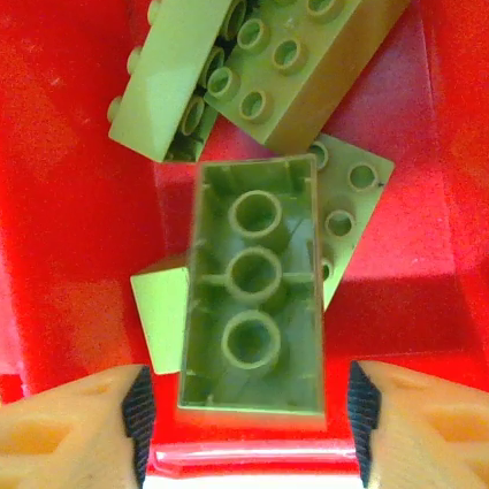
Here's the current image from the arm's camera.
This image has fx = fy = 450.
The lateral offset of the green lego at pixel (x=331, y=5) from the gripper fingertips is 0.021 m to the right.
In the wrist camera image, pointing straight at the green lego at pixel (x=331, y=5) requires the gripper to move up.
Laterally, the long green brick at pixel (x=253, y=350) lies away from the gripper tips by 0.001 m to the right.
